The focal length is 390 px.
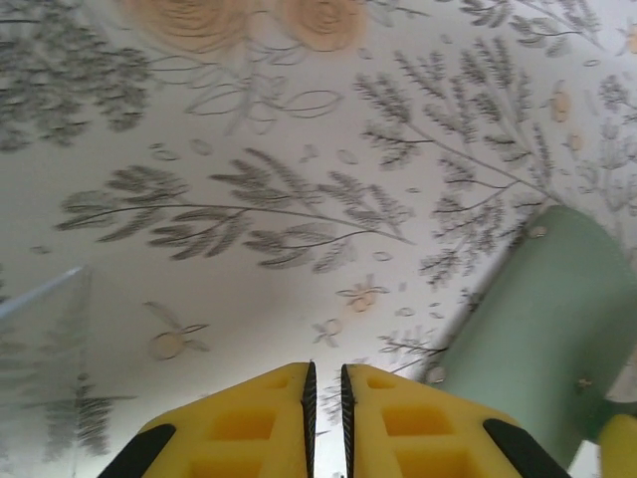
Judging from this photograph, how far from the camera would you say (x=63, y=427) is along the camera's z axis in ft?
0.331

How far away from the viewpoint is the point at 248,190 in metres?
0.119

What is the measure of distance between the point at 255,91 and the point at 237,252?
0.050m

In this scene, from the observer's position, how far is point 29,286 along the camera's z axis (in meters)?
0.097

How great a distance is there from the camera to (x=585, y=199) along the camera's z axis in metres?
0.184

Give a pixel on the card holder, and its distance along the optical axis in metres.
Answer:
[543,328], 0.157 metres

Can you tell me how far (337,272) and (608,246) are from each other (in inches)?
5.23

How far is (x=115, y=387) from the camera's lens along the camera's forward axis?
106 millimetres

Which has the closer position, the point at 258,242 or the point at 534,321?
the point at 258,242

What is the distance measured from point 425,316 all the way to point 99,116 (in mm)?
125

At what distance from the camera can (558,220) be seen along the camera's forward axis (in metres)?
0.165

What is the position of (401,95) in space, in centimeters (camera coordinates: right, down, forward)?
(2.9, -5.2, 14.0)

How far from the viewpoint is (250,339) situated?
121 millimetres

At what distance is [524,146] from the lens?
166 mm

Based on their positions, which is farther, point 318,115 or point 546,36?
point 546,36

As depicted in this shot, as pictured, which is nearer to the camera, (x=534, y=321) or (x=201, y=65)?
(x=201, y=65)

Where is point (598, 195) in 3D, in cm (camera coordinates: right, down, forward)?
(13.6, -2.2, 18.8)

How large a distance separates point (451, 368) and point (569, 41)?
0.157 meters
